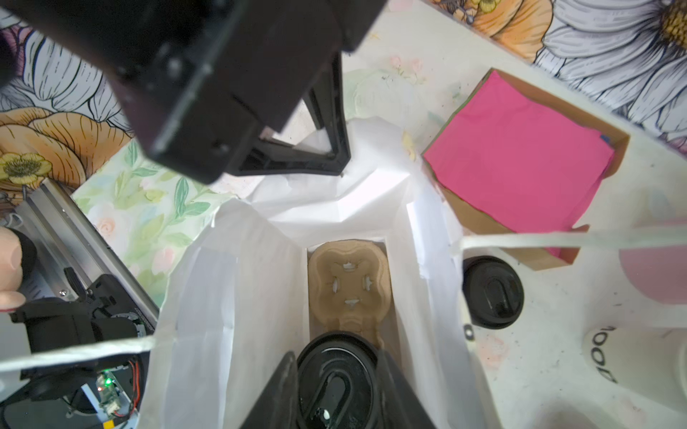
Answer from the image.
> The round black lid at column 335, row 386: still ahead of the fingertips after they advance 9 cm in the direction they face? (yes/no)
no
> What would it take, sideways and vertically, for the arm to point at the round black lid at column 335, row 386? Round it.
left 0 cm, then down 11 cm
